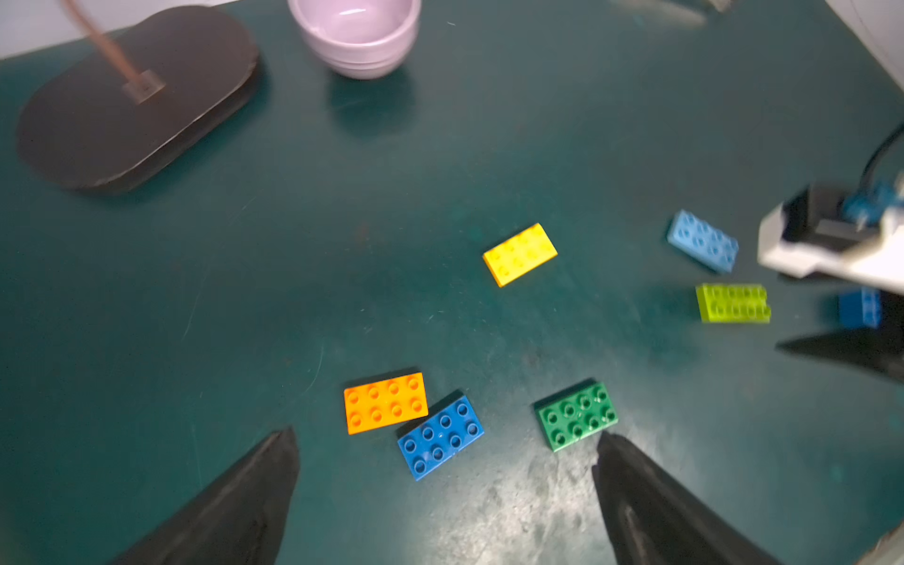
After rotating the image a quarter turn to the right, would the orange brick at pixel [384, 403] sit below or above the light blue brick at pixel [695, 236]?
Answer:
Above
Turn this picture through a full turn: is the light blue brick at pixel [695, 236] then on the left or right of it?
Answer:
Right
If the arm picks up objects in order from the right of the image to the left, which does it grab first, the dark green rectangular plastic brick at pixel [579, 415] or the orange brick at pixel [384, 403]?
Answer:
The dark green rectangular plastic brick
